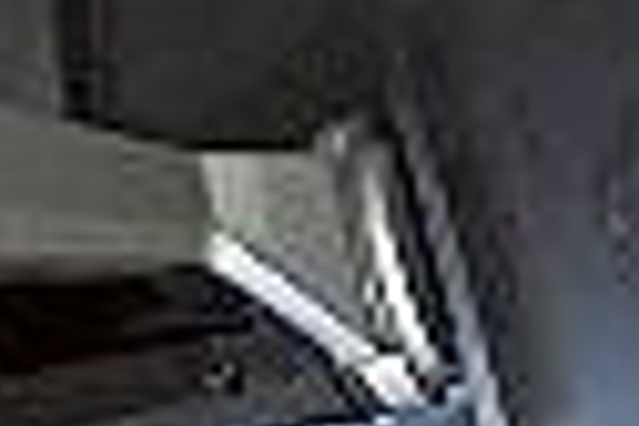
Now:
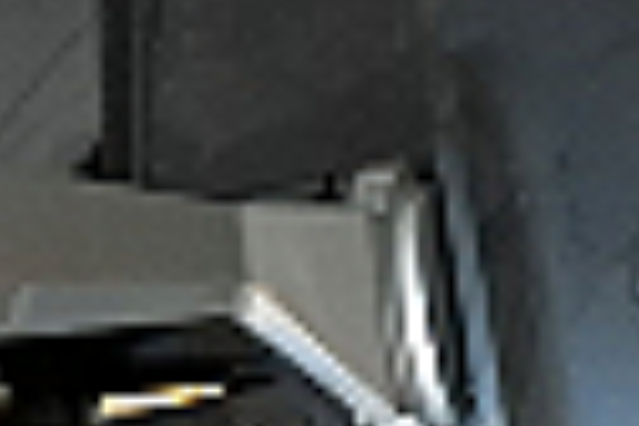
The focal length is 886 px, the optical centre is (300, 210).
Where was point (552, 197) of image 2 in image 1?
[511, 141]
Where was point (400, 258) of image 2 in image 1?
[367, 208]
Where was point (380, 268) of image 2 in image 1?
[348, 220]
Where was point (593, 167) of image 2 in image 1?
[547, 107]
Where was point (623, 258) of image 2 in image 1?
[588, 191]
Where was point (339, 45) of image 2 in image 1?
[291, 22]
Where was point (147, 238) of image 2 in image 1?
[99, 183]
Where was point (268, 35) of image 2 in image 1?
[221, 21]
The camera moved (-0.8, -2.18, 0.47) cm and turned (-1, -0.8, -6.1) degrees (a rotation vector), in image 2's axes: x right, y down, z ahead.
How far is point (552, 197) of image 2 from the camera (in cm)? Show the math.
Match in image 1: (511, 141)
Lens distortion: small
Corrected for the turn = (511, 141) rotated by (1, 0.8, 6.1) degrees = (531, 149)
Disparity in y = 149 − 197 = -48 px
Pixels from centre = 149 − 210 = -61 px
Depth = (focal length × move down − pixels from centre × move ahead) / disparity = (886 × (-2.18) − (-61) × 0.47) / (-48) = (-1931.48 − (-28.67)) / (-48) = -1902.81 / (-48) = 39.6 cm
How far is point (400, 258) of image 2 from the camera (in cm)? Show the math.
Match in image 1: (367, 208)
Lens distortion: small
Corrected for the turn = (367, 208) rotated by (1, 0.8, 6.1) degrees = (380, 200)
Disparity in y = 200 − 258 = -58 px
Pixels from centre = 200 − 210 = -10 px
Depth = (focal length × move down − pixels from centre × move ahead) / disparity = (886 × (-2.18) − (-10) × 0.47) / (-58) = (-1931.48 − (-4.7)) / (-58) = -1926.78 / (-58) = 33.2 cm
